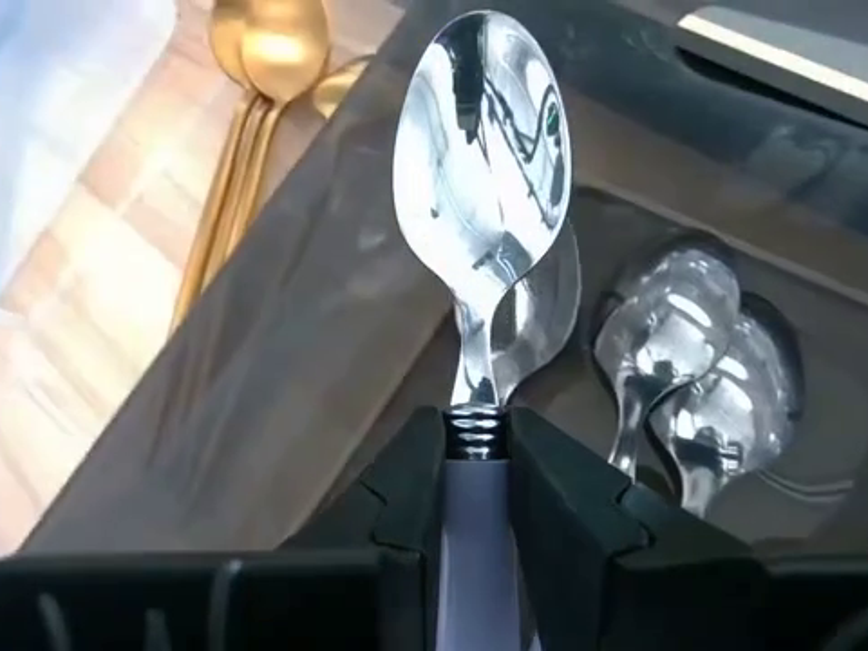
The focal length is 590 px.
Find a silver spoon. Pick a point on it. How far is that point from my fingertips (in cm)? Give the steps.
Where the fingertips would meet: pixel (485, 430), depth ≈ 10.9 cm
Silver spoon: pixel (724, 422), depth ≈ 14.2 cm
Forward = object depth − fingertip depth = 14.2 − 10.9 = 3.3 cm
Right of the fingertips ≈ 6.1 cm
Down from the fingertips ≈ 0.4 cm
Distance = √(forward² + right² + down²) = √(3.3² + 6.1² + 0.4²) = 6.9 cm
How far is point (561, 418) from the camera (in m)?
0.159
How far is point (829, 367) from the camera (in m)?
0.148
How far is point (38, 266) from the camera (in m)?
0.240
